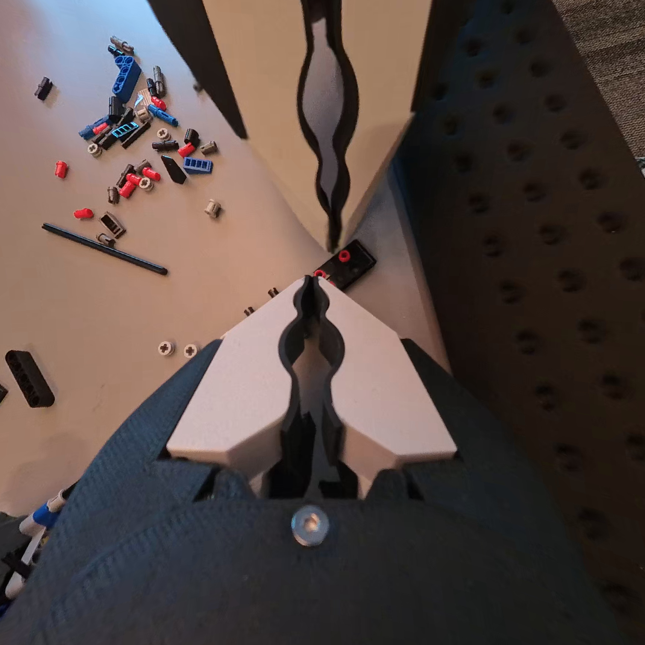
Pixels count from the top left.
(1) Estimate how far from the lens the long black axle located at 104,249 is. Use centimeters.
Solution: 17.6 centimeters.
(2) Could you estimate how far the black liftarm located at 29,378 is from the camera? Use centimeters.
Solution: 16.1 centimeters.
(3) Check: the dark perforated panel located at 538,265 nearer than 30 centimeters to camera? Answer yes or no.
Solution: Yes.
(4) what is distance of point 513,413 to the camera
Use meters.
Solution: 0.122 meters.
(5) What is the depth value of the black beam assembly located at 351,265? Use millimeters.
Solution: 157 millimeters.
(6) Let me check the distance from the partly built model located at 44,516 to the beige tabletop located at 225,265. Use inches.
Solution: 5.8 inches.
